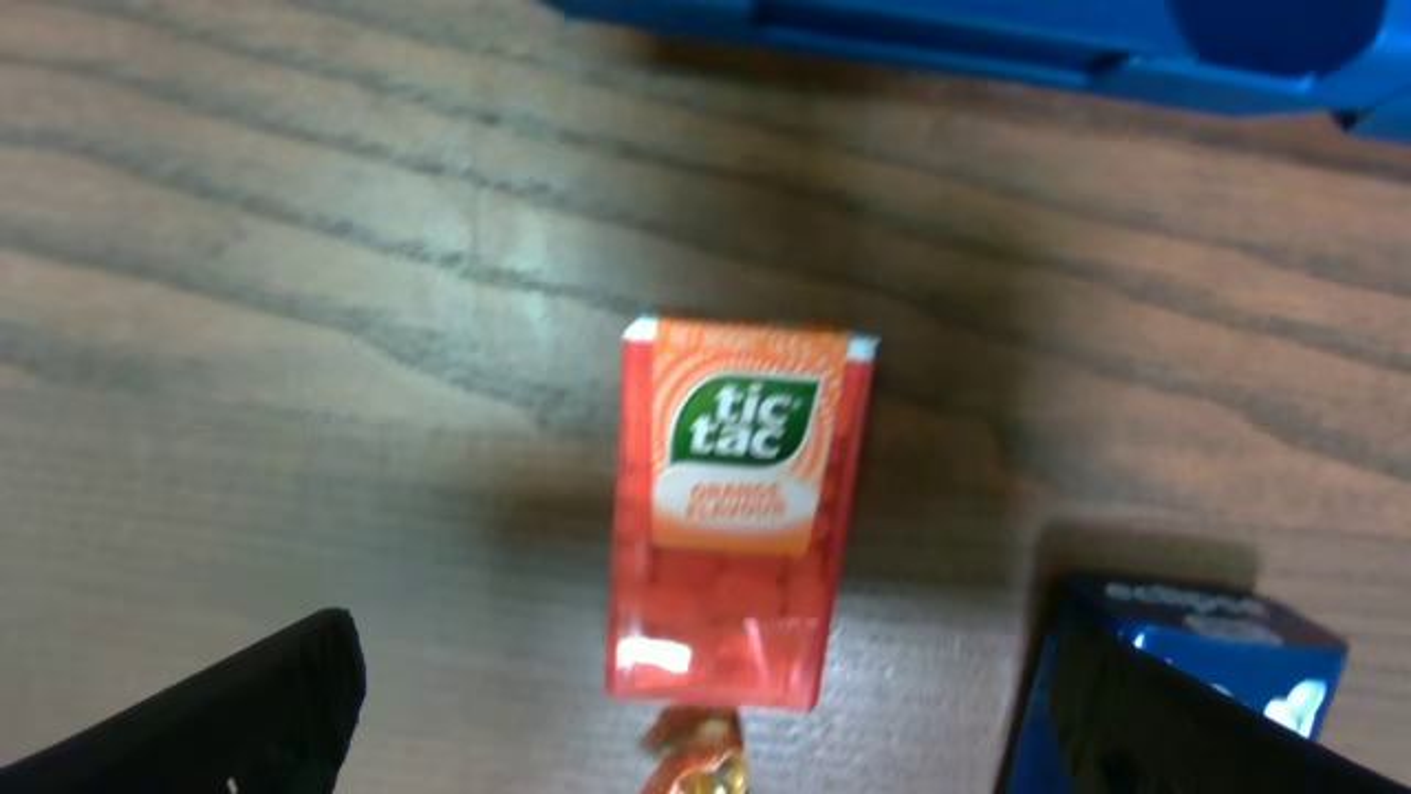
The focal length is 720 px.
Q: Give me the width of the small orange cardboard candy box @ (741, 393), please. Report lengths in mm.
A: 37 mm
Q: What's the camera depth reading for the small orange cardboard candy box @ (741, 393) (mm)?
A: 108 mm
